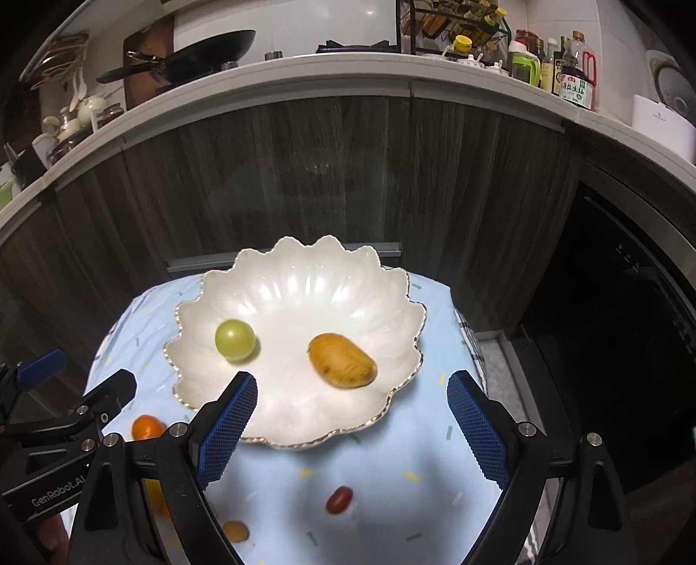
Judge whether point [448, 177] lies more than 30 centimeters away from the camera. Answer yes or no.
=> Yes
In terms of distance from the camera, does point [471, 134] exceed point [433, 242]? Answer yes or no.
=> No
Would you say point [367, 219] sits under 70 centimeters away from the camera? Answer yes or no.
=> Yes
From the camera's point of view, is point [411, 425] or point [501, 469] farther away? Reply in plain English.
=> Comparing how far point [501, 469] and point [411, 425] are from the camera, the farther is point [411, 425].
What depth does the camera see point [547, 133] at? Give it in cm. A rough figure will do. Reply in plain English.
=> The camera sees point [547, 133] at a depth of 36 centimeters.
